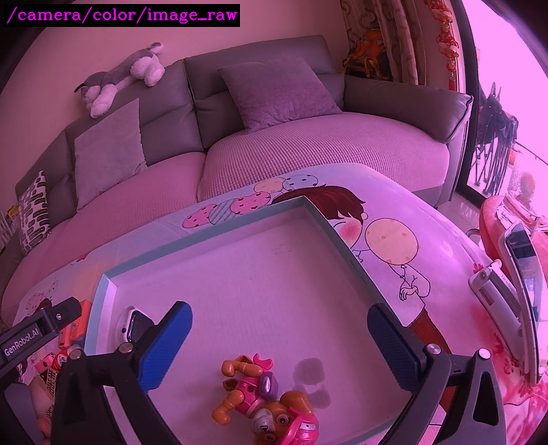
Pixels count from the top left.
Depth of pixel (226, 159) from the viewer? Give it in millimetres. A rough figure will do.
roughly 509 millimeters
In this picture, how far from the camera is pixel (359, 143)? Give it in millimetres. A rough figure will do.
roughly 458 millimeters
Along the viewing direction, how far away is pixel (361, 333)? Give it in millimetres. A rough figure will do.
roughly 143 millimeters
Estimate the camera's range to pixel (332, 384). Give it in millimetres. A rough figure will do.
roughly 121 millimeters
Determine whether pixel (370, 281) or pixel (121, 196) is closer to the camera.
pixel (370, 281)
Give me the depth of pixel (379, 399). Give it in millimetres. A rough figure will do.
roughly 104 millimeters
